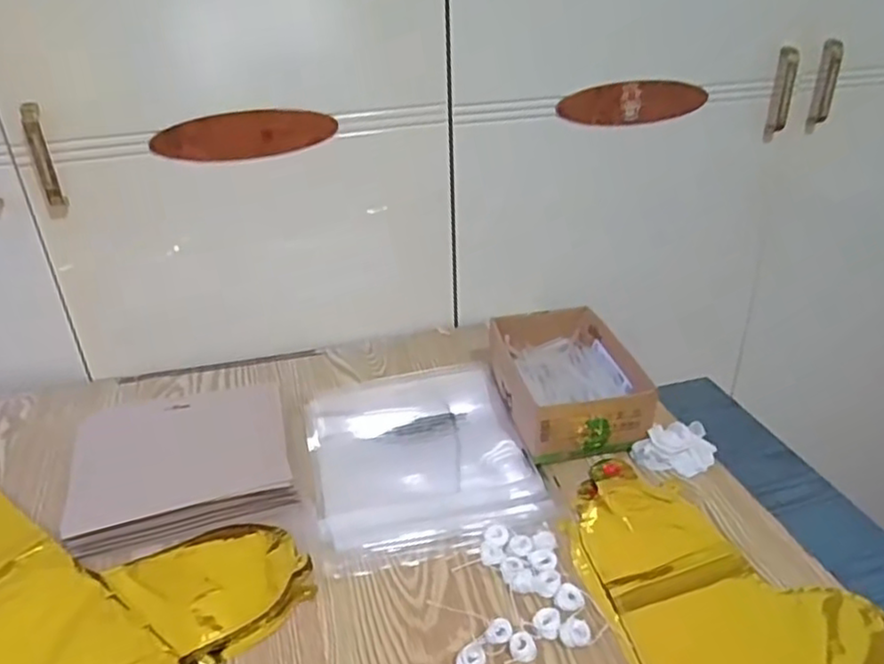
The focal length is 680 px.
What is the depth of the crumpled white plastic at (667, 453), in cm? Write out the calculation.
Edges: (630, 450), (716, 450)
Real size: about 8.2 cm
Size in pixels = 716 - 630 = 86 px
Distance = focal length * real size / size in pixels = 680 * 8.2 / 86 = 64.8 cm
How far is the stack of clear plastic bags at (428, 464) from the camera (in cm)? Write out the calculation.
Edges: (318, 530), (540, 475)
Real size: about 22.4 cm
Size in pixels = sqrt((540 - 318)^2 + (530 - 475)^2) = 229 px
Distance = focal length * real size / size in pixels = 680 * 22.4 / 229 = 66.5 cm
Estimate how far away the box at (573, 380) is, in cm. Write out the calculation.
Edges: (497, 386), (656, 387)
Real size: about 17.0 cm
Size in pixels = sqrt((656 - 497)^2 + (387 - 386)^2) = 159 px
Distance = focal length * real size / size in pixels = 680 * 17.0 / 159 = 72.7 cm
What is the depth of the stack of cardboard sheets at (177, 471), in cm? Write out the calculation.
Edges: (59, 529), (293, 475)
Real size: about 23.1 cm
Size in pixels = sqrt((293 - 59)^2 + (529 - 475)^2) = 240 px
Distance = focal length * real size / size in pixels = 680 * 23.1 / 240 = 65.5 cm
